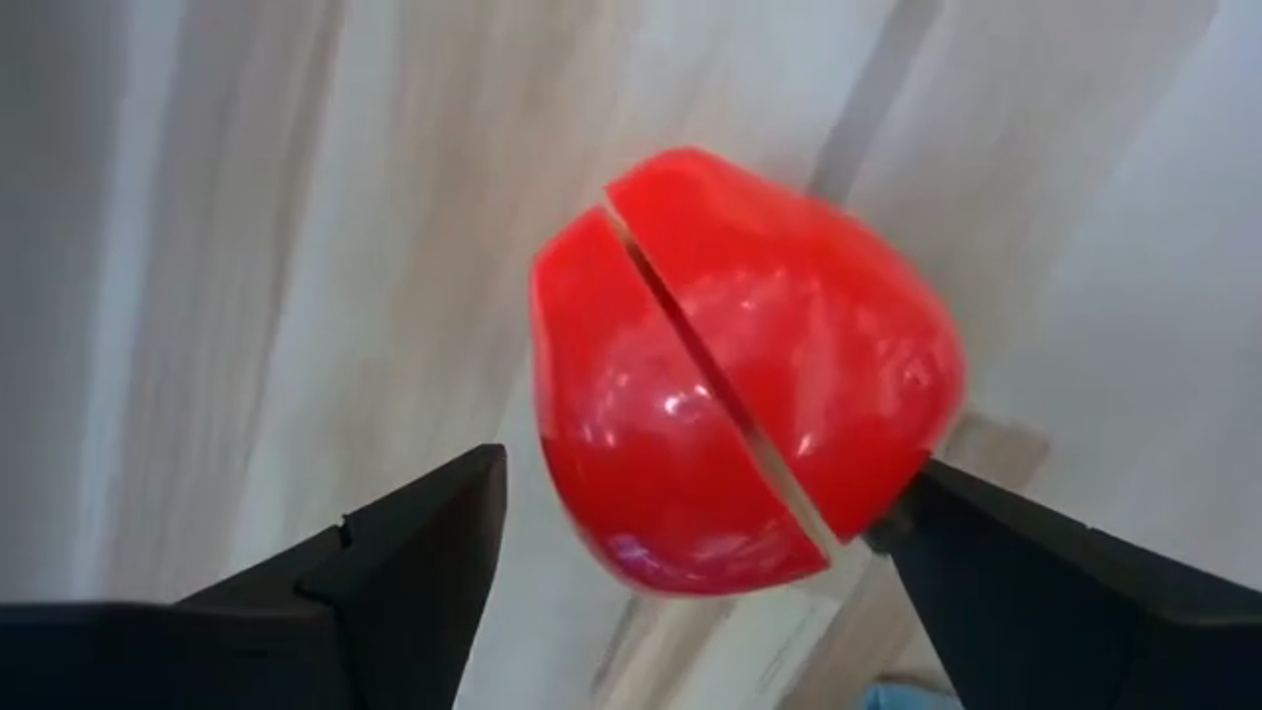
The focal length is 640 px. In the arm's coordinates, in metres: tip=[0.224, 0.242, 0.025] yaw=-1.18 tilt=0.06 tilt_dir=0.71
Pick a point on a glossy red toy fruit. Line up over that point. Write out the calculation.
Glossy red toy fruit: pixel (740, 375)
Spot straight below the gripper: (695, 473)
Offset right in the picture: about 0.003 m
Offset up in the picture: about 0.027 m
Picture right, in the arm's axes = (cos(yaw), sin(yaw)) = (cos(-1.18), sin(-1.18)) = (0.381, -0.925)
Picture up, in the arm's axes = (-sin(yaw), cos(yaw)) = (0.925, 0.381)
Move = offset right * picture right + offset up * picture up = 0.003 * (0.381, -0.925) + 0.027 * (0.925, 0.381) = (0.026, 0.008) m
Target = tip + move = (0.224, 0.242) + (0.026, 0.008) = (0.250, 0.250) m
Distance to move = sqrt(0.026^2 + 0.008^2) = 0.027 m
Lined up before moving (within 0.02 m)? 0.027 >= 0.02, so no
